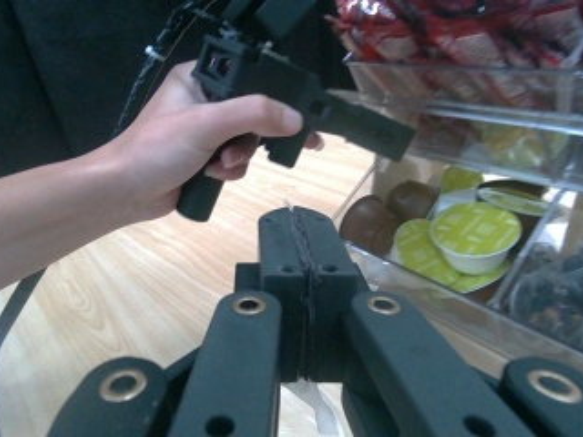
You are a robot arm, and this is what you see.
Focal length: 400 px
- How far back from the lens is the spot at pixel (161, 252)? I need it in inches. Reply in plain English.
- In camera coordinates, the spot at pixel (161, 252) has a depth of 18.3in.
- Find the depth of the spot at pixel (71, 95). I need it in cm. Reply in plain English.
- The spot at pixel (71, 95) sits 104.7cm from the camera.
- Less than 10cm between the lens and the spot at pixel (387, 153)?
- no
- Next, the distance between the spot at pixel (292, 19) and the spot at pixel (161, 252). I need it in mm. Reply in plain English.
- The vector from the spot at pixel (292, 19) to the spot at pixel (161, 252) has a length of 334mm.
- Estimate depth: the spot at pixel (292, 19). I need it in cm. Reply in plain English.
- Along the camera's viewing axis, the spot at pixel (292, 19) is 20.7cm out.
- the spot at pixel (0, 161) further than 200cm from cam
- no
